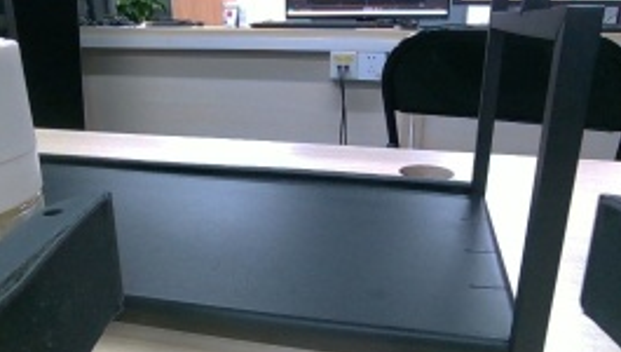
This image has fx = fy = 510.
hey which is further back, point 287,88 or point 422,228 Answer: Point 287,88
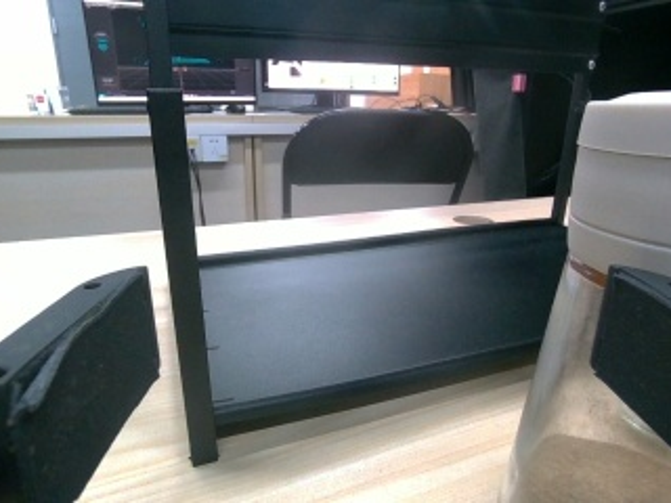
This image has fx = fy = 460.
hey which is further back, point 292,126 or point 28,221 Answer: Point 292,126
